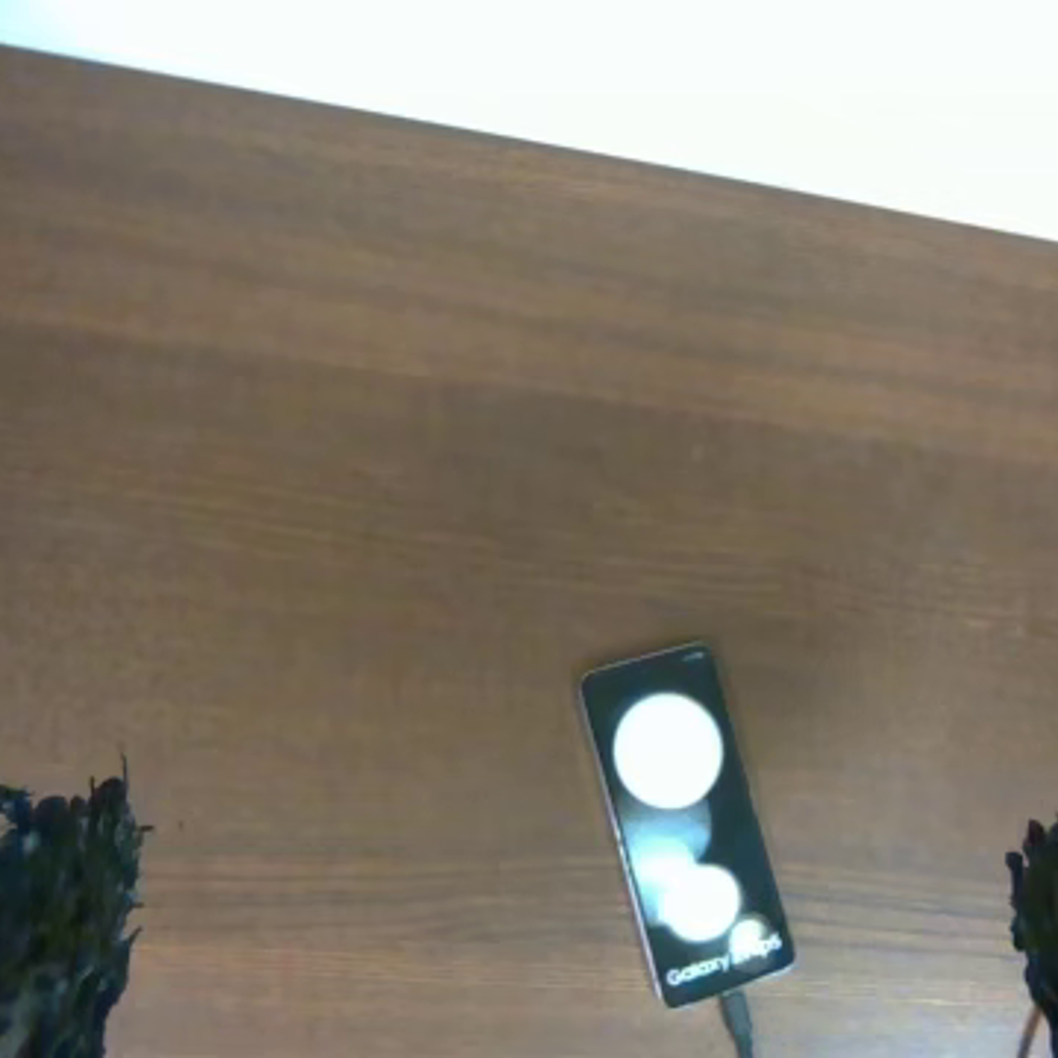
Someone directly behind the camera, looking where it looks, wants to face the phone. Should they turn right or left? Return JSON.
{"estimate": "right"}
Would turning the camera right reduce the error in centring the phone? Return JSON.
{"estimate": "yes"}
